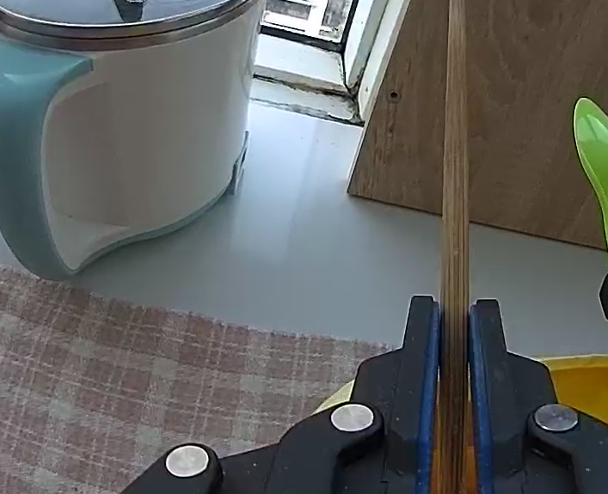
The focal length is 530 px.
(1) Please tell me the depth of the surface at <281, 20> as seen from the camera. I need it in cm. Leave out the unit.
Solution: 43.3
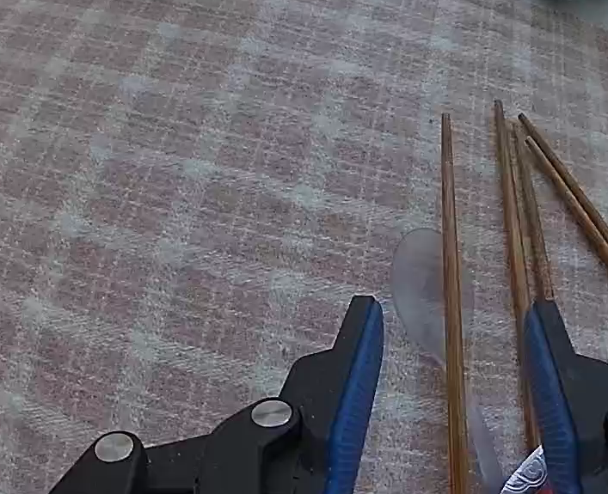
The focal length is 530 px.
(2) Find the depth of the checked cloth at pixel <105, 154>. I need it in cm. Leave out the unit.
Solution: 22.4
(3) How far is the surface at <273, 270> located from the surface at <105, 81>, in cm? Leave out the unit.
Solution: 12.7
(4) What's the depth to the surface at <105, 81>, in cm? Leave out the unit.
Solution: 24.0
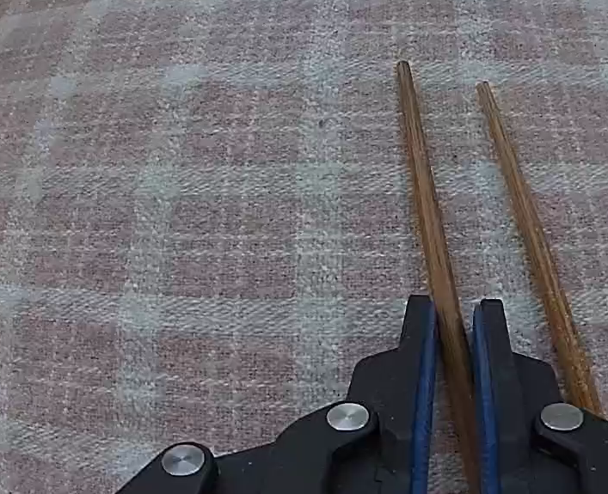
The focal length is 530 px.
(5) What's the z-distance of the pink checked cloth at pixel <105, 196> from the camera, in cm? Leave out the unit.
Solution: 15.2
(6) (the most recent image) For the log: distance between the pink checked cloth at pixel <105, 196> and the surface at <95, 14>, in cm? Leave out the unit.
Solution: 8.3
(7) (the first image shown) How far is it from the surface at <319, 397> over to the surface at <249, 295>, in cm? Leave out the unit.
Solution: 7.4
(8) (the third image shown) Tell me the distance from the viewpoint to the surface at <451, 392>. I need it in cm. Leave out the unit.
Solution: 11.7
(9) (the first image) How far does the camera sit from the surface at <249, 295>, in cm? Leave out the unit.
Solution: 31.4
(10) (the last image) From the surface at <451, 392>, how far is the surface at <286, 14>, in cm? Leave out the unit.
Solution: 13.1
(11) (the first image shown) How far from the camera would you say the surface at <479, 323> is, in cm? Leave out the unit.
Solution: 10.4
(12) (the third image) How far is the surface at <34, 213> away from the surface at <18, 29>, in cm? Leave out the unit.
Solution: 9.2
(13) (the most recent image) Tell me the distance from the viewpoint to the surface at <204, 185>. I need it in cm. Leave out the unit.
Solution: 14.9
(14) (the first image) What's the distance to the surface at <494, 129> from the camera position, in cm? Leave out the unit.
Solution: 32.3
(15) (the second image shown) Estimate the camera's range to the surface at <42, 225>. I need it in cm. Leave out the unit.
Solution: 20.7
